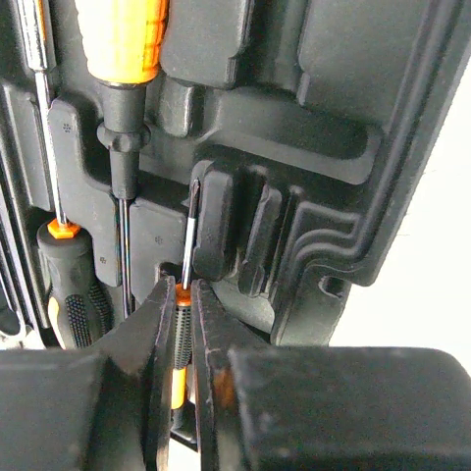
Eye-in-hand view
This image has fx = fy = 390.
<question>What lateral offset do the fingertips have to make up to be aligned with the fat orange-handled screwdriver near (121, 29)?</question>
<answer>0.015 m to the left</answer>
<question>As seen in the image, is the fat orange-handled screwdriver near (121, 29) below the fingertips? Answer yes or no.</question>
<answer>No</answer>
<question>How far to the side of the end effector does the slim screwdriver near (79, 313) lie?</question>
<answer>0.051 m to the left</answer>
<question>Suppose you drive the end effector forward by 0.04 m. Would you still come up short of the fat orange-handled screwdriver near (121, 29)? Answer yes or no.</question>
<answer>No</answer>
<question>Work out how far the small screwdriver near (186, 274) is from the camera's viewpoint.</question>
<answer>0.142 m</answer>
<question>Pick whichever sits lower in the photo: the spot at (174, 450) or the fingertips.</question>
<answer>The spot at (174, 450)</answer>
